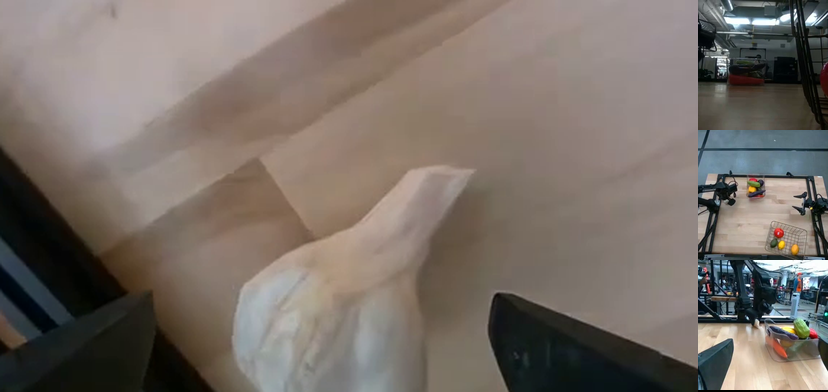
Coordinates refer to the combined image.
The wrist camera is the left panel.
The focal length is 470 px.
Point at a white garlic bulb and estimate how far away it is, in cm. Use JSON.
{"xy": [338, 334], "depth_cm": 9.3}
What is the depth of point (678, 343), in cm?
12.6
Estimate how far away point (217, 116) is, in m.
0.118
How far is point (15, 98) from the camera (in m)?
0.123
